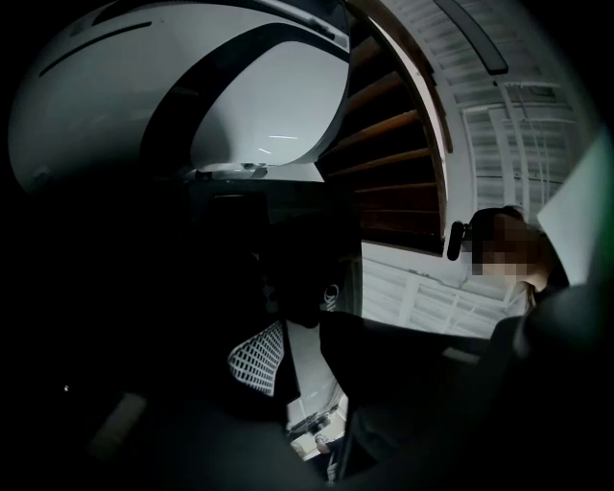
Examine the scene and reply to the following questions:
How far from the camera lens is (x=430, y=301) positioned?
4.879ft

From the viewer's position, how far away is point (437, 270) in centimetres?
117.2

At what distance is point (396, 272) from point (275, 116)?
195.4cm

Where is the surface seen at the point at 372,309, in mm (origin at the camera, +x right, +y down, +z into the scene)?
(1268, 1198, 2390)

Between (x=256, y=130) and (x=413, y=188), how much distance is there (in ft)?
4.832

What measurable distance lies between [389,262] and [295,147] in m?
1.825

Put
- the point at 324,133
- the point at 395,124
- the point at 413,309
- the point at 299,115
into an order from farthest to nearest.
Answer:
the point at 413,309 > the point at 395,124 > the point at 324,133 > the point at 299,115

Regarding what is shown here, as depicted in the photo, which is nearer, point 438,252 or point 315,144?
point 315,144

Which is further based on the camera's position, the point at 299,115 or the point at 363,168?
the point at 363,168

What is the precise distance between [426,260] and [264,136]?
5.787 feet

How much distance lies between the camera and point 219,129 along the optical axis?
0.197m

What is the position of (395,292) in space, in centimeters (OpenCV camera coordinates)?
(141.6, 75.1, 195.3)

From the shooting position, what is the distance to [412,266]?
4.693 feet

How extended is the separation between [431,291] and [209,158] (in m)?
2.348

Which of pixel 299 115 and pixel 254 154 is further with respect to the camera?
pixel 254 154

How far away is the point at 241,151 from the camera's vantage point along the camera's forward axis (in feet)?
0.924

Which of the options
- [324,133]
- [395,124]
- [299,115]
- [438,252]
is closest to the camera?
[299,115]

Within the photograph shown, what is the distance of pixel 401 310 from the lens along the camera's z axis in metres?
1.659

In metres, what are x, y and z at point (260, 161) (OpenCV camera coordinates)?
(-0.122, -0.234, 0.368)

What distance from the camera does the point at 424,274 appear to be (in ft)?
4.310

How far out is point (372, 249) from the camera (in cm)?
187.7

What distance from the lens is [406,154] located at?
891mm

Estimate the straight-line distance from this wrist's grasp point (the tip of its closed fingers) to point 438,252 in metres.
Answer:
1.817

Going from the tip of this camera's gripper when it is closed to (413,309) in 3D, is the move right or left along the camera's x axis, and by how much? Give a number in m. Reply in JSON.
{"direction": "right", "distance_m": 1.581}

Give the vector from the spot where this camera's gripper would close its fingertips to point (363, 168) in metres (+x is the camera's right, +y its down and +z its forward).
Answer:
(0.601, -0.836, 1.218)

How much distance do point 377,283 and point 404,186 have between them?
65.07 inches
